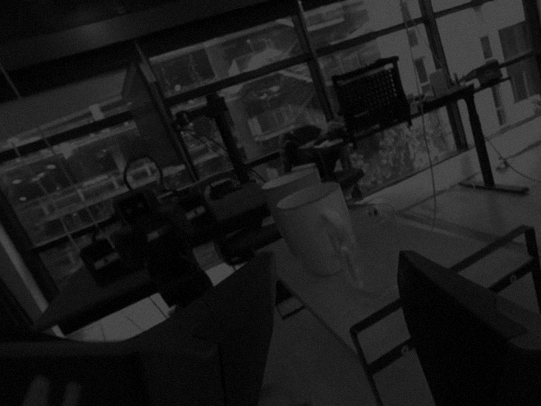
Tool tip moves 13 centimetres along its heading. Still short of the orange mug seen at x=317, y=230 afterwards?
yes
